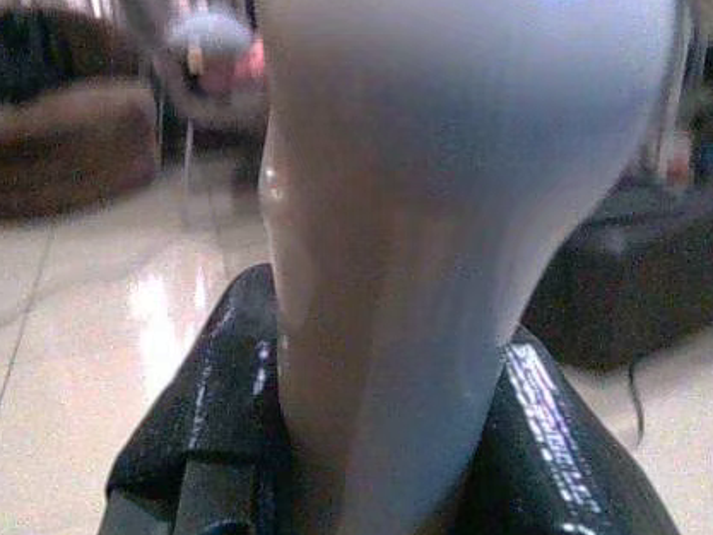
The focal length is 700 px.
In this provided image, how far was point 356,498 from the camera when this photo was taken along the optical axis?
0.215 ft

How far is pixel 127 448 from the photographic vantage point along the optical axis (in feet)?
0.228

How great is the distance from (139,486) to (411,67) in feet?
0.141

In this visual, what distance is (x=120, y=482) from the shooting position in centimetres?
6.4

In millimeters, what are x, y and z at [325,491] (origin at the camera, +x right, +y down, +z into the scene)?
(-3, 21, 67)

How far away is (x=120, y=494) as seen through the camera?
61 mm

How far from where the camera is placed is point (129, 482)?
0.059 metres

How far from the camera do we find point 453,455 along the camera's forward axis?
64mm

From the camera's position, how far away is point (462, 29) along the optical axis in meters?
0.058

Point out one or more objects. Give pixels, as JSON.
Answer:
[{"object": "broom handle", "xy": [428, 185]}]

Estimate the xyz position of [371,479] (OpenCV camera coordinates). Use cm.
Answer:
(0.1, 1.9, 6.4)

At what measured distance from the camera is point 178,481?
0.057 metres
